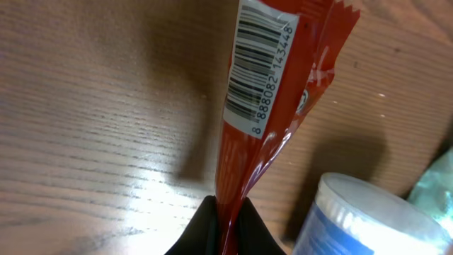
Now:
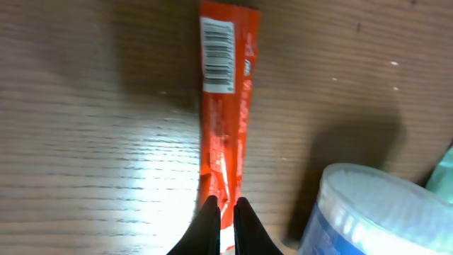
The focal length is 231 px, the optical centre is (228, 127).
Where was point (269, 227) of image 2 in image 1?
[270, 224]
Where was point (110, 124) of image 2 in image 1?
[159, 116]
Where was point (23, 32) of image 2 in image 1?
[112, 40]
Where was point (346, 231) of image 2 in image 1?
[338, 220]
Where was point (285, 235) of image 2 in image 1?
[284, 233]
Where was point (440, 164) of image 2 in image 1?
[418, 184]
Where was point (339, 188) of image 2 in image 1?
[334, 188]
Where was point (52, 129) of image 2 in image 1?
[114, 115]
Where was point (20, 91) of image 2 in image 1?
[99, 82]
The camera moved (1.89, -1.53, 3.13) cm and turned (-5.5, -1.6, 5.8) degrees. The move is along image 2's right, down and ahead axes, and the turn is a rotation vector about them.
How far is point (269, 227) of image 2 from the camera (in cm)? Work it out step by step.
Match in image 1: (270, 224)
Lens distortion: small
Corrected for the turn = (270, 224) rotated by (5.5, 1.6, -5.8) degrees = (283, 195)
Parallax in y = 195 - 227 = -32 px
Pixels from centre = 195 - 127 = 68 px
Depth = (focal length · move down - pixels from centre · move ahead) / parallax = (231 · (-1.53) - 68 · 3.13) / (-32) = (-353.43 - 212.84) / (-32) = -566.27 / (-32) = 17.7 cm
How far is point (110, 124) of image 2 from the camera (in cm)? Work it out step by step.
Match in image 1: (159, 116)
Lens distortion: small
Corrected for the turn = (159, 116) rotated by (5.5, 1.6, -5.8) degrees = (164, 101)
Parallax in x = 164 - 110 = 54 px
Pixels from centre = 164 - 228 = -64 px
Depth = (focal length · move right - pixels from centre · move ahead) / parallax = (231 · 1.89 - (-64) · 3.13) / 54 = (436.59 - (-200.32)) / 54 = 636.91 / 54 = 11.8 cm
